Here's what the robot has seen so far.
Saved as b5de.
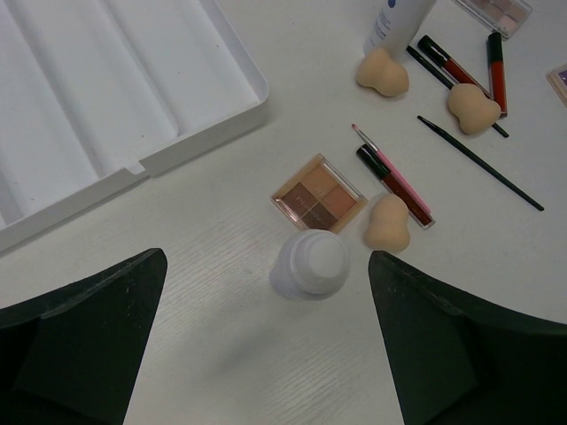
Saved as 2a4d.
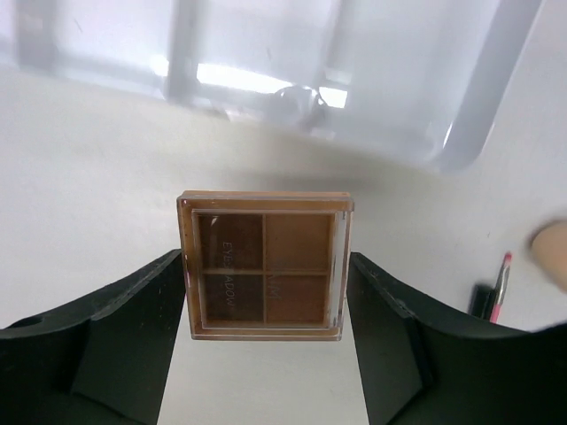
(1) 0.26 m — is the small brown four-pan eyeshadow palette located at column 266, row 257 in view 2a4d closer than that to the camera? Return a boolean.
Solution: true
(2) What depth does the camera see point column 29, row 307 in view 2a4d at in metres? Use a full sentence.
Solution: Measured from the camera, point column 29, row 307 in view 2a4d is 0.265 m away.
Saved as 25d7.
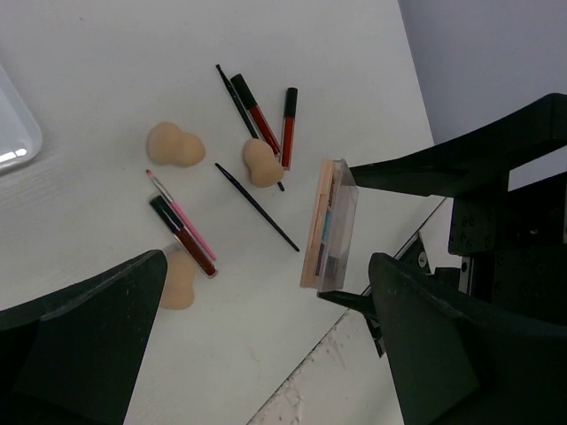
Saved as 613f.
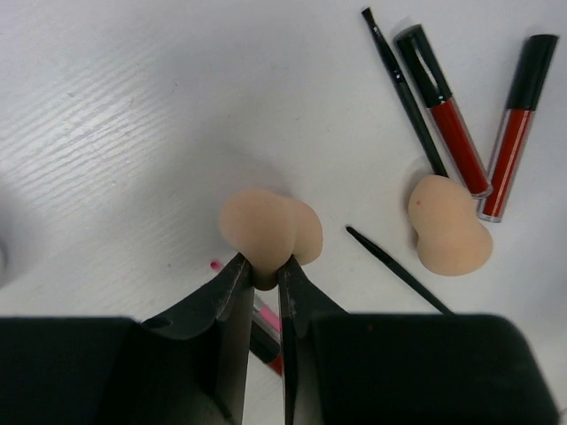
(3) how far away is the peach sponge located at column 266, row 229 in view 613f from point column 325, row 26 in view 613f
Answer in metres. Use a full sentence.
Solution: Going straight from point column 325, row 26 in view 613f to the peach sponge located at column 266, row 229 in view 613f covers 0.096 m.
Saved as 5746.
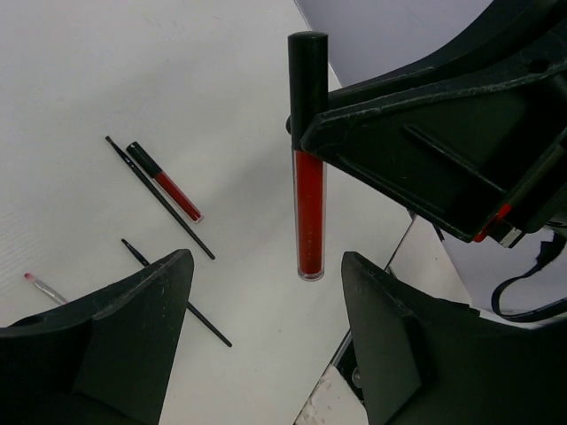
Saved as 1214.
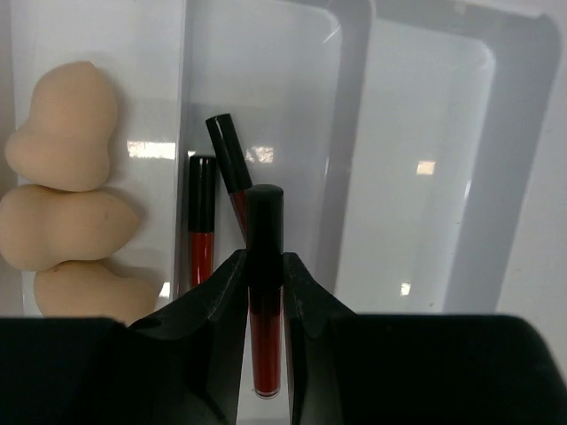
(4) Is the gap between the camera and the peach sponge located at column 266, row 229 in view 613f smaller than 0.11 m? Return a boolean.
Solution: false
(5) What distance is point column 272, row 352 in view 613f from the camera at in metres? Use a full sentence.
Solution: Looking through the camera, point column 272, row 352 in view 613f is about 0.190 m away.
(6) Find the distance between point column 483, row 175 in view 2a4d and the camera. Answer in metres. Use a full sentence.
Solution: Measured from the camera, point column 483, row 175 in view 2a4d is 0.228 m away.
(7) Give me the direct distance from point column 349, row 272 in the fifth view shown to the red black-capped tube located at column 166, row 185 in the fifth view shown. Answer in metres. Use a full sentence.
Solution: The estimated distance from the red black-capped tube located at column 166, row 185 in the fifth view shown to point column 349, row 272 in the fifth view shown is 0.264 m.
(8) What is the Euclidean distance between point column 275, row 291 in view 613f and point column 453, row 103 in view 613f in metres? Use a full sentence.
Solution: The vector from point column 275, row 291 in view 613f to point column 453, row 103 in view 613f has a length of 0.134 m.
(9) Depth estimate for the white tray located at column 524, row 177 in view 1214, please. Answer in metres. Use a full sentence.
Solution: The z-distance from the camera to the white tray located at column 524, row 177 in view 1214 is 0.219 m.
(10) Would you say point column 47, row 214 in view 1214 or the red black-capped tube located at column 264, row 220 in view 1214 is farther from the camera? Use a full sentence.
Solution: Comparing the red black-capped tube located at column 264, row 220 in view 1214 and point column 47, row 214 in view 1214, the more distant object is point column 47, row 214 in view 1214.
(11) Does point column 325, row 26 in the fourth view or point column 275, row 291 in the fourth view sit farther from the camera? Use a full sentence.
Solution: From the camera's viewpoint, the farther of point column 325, row 26 in the fourth view and point column 275, row 291 in the fourth view is point column 275, row 291 in the fourth view.
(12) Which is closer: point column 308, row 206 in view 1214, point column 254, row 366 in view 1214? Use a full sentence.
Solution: Comparing point column 308, row 206 in view 1214 with point column 254, row 366 in view 1214, the nearer to the camera is point column 254, row 366 in view 1214.
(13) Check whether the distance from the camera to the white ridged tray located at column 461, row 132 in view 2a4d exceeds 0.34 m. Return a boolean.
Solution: false
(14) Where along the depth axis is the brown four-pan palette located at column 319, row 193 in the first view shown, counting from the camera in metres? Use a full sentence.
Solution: Along the camera's viewing axis, the brown four-pan palette located at column 319, row 193 in the first view shown is 0.332 m out.
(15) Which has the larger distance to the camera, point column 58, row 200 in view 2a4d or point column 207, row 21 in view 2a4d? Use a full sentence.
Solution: Given point column 58, row 200 in view 2a4d and point column 207, row 21 in view 2a4d, the farther one from the lens is point column 58, row 200 in view 2a4d.
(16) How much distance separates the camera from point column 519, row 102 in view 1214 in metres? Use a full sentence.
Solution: The estimated depth of point column 519, row 102 in view 1214 from the camera is 0.208 m.
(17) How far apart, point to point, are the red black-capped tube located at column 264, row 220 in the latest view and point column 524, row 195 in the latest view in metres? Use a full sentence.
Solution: From the red black-capped tube located at column 264, row 220 in the latest view to point column 524, row 195 in the latest view it is 0.193 m.
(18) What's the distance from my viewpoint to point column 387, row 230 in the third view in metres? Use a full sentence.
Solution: By my estimate, point column 387, row 230 in the third view is 0.578 m from the camera.
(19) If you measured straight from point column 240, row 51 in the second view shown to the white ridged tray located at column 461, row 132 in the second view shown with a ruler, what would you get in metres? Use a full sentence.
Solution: distance from point column 240, row 51 in the second view shown to the white ridged tray located at column 461, row 132 in the second view shown is roughly 0.146 m
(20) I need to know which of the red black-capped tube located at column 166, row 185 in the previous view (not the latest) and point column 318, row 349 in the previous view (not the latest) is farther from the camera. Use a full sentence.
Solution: When the red black-capped tube located at column 166, row 185 in the previous view (not the latest) and point column 318, row 349 in the previous view (not the latest) are compared by camera distance, the farther is point column 318, row 349 in the previous view (not the latest).
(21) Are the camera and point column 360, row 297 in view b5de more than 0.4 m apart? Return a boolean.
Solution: false
